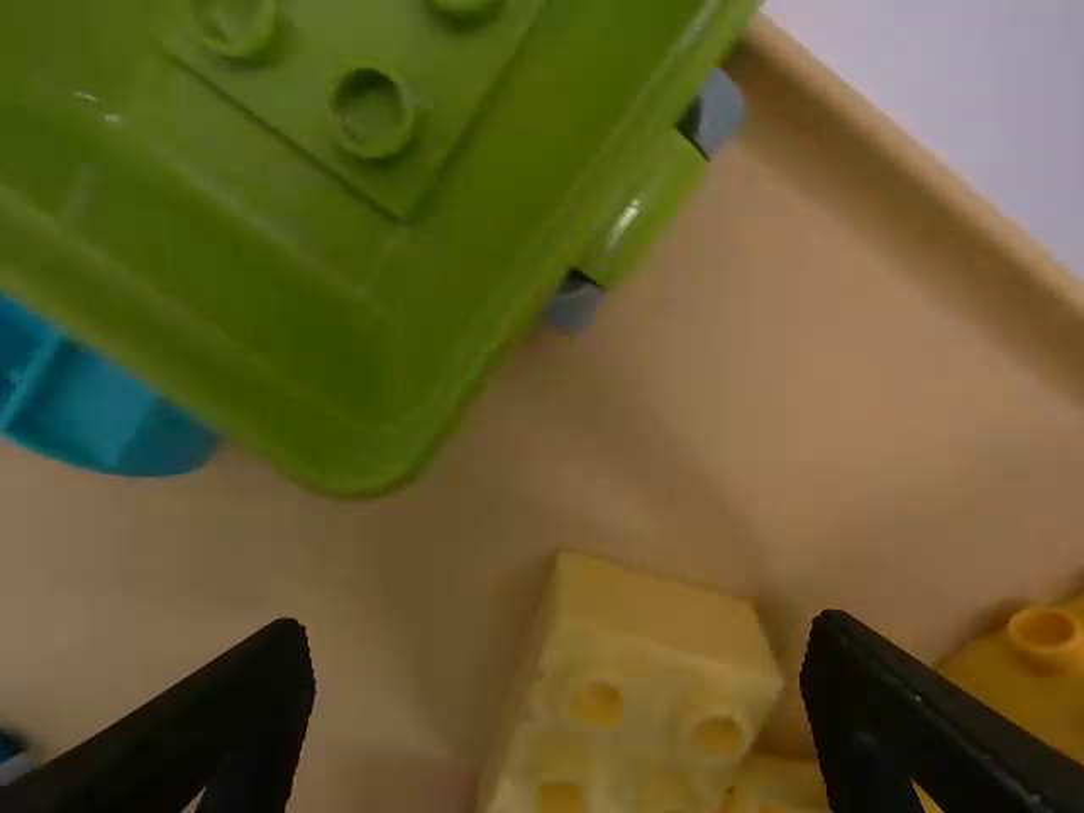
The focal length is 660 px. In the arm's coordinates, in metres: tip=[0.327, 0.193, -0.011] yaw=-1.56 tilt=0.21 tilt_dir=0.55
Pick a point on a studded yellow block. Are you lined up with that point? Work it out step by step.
Studded yellow block: at (652, 652)
Where the gripper would land: (559, 653)
Gap right in the image ≈ 0.013 m
Gap up in the image ≈ 0.004 m
Image right, in the arm's axes = (cos(yaw), sin(yaw)) = (cos(-1.56), sin(-1.56)) = (0.011, -1.000)
Image up, in the arm's axes = (-sin(yaw), cos(yaw)) = (1.000, 0.011)
Move = gap right * image right + gap up * image up = 0.013 * (0.011, -1.000) + 0.004 * (1.000, 0.011) = (0.004, -0.013) m
New position = tip + move = (0.327, 0.193) + (0.004, -0.013) = (0.331, 0.180) m
Length of the move = sqrt(0.004^2 + (-0.013)^2) = 0.014 m
Lined up (within 0.02 m)? 0.014 < 0.02, so yes
